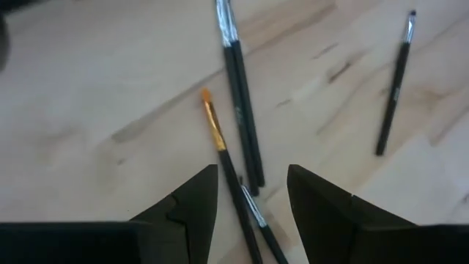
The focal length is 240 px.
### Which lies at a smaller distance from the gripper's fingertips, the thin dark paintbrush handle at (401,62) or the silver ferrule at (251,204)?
the silver ferrule

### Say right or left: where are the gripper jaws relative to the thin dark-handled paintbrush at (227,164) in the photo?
right

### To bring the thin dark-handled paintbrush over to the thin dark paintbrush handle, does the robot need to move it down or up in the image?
up

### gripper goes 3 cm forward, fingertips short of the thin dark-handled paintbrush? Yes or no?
yes

